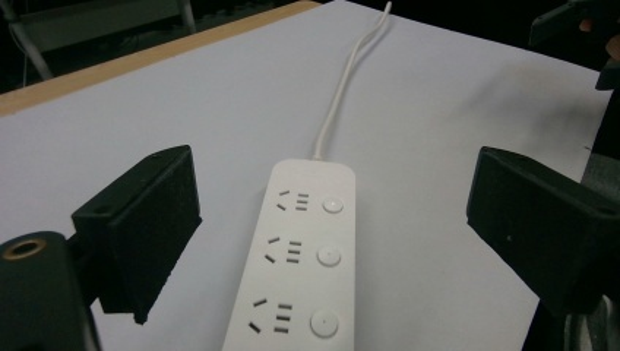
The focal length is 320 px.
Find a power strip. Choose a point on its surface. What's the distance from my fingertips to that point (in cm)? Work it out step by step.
Where the fingertips would meet: at (338, 181), depth ~ 11.2 cm
Power strip: at (293, 312), depth ~ 17.8 cm
Ahead = object depth - fingertip depth = 17.8 - 11.2 = 6.6 cm
Right of the fingertips ~ -1.9 cm
Down from the fingertips ~ 7.5 cm
Total distance = sqrt(ahead**2 + right**2 + down**2) = sqrt(6.6**2 + (-1.9)**2 + 7.5**2) = 10.2 cm
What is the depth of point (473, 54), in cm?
50.3
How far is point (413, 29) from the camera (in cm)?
57.6
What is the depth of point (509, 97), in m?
0.41
